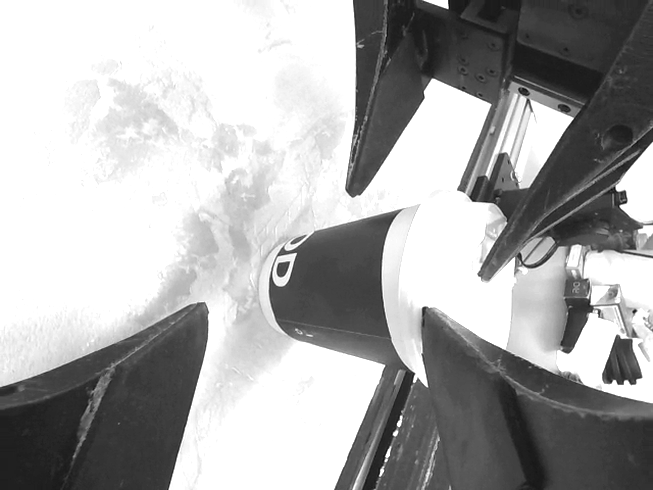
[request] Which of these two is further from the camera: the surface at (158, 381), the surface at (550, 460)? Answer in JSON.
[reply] {"result": "surface at (158, 381)"}
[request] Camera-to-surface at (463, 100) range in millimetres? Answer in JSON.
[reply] {"result_mm": 482}
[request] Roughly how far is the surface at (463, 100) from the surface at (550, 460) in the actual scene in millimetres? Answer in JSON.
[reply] {"result_mm": 489}
